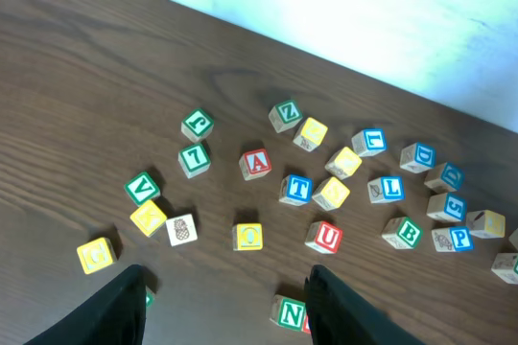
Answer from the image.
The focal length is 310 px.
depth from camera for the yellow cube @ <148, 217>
13.8 inches
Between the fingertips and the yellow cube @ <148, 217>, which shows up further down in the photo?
The fingertips
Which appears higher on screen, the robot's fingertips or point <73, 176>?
Point <73, 176>
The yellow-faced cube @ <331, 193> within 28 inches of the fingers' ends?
Yes
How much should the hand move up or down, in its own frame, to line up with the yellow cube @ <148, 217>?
Down: 5.0 inches
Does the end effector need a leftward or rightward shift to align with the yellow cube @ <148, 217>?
Left
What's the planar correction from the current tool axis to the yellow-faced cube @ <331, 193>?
Right: 5.4 inches / down: 4.9 inches
